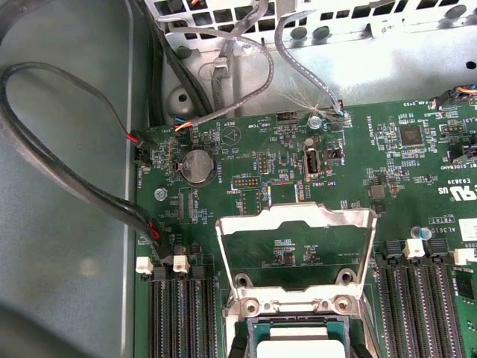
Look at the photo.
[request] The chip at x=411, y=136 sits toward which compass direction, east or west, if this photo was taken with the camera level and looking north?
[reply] east
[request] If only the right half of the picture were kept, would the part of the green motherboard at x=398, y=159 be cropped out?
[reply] no
